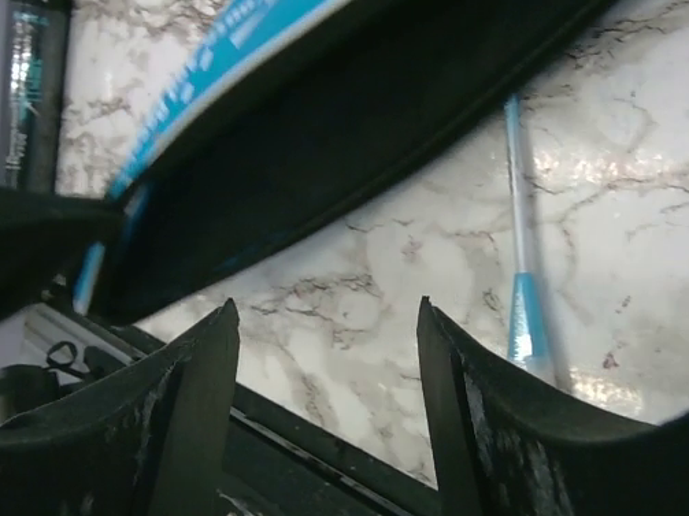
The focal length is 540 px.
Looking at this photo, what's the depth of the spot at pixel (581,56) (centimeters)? Looks like 27.4cm.
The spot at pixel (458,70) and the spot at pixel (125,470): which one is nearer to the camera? Should be the spot at pixel (125,470).
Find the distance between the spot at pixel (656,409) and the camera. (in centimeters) Looks like 25.3cm.
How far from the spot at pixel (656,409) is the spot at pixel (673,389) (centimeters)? Somewhere around 1.3cm.
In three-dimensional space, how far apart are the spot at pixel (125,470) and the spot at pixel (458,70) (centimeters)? ~27.7cm
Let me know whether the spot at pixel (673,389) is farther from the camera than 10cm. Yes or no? yes
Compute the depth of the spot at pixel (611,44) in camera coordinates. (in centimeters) 26.4cm.
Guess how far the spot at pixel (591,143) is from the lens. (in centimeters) Somewhere near 27.1cm.
